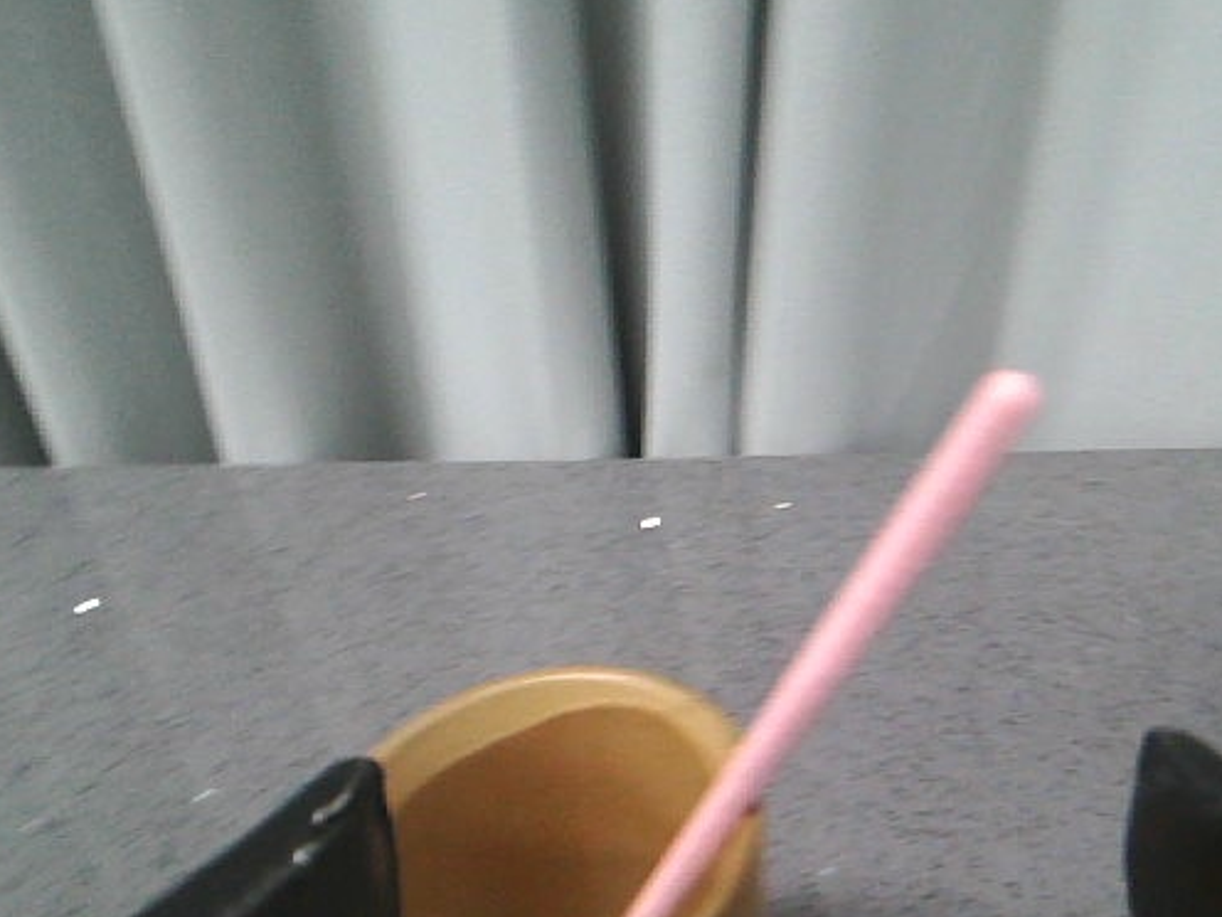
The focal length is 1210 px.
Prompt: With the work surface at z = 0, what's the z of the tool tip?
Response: 20.9 cm

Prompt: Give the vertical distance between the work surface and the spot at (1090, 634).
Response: 0.0 cm

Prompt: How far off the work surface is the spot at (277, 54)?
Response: 17.7 cm

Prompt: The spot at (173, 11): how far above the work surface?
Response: 19.9 cm

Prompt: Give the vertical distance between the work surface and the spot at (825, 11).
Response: 19.5 cm

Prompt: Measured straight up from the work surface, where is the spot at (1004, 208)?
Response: 10.2 cm

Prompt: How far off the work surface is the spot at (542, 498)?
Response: 0.0 cm

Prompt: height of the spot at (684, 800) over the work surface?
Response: 11.0 cm

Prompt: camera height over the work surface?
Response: 30.2 cm

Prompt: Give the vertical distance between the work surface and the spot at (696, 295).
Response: 8.2 cm

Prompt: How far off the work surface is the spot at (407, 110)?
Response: 15.8 cm

